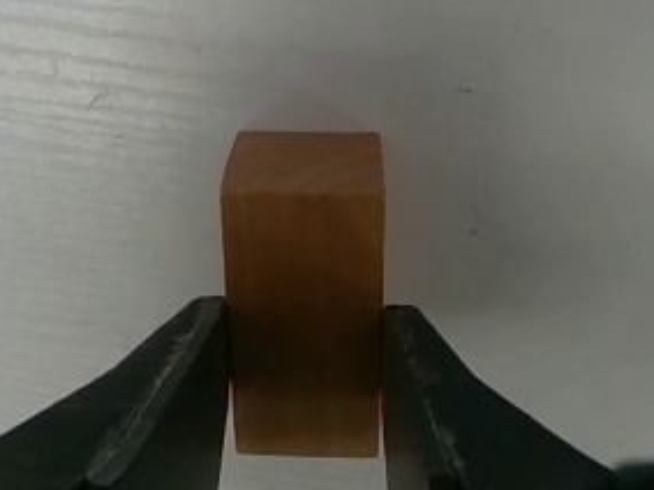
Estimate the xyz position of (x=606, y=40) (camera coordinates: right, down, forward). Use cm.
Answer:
(4.5, -3.3, 14.4)

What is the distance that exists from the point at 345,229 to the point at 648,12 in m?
0.060

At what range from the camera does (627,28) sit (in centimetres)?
14.3

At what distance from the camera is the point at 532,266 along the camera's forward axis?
163mm

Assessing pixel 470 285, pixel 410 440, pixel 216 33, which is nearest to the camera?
pixel 410 440

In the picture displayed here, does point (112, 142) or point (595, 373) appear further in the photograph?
point (595, 373)

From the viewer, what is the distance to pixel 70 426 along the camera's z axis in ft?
0.305

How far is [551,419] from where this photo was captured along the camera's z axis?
0.180m

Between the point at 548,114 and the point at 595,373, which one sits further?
the point at 595,373

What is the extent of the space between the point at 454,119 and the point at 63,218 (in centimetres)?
7.0

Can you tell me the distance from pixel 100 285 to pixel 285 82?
0.170 feet

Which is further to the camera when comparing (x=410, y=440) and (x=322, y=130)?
(x=322, y=130)

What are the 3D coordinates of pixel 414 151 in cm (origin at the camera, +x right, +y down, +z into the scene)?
(1.5, -1.6, 15.3)

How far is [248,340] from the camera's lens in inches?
5.63

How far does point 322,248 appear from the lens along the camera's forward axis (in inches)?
5.29

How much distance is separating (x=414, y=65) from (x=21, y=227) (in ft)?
0.244

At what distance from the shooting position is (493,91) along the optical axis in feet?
0.486

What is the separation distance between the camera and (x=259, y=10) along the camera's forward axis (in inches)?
5.59

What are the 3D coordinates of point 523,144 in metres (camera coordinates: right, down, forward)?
(0.033, -0.017, 0.152)

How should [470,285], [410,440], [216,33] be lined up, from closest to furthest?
[410,440] → [216,33] → [470,285]

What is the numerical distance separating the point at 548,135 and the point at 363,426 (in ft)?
0.189

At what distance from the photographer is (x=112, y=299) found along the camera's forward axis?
0.167m
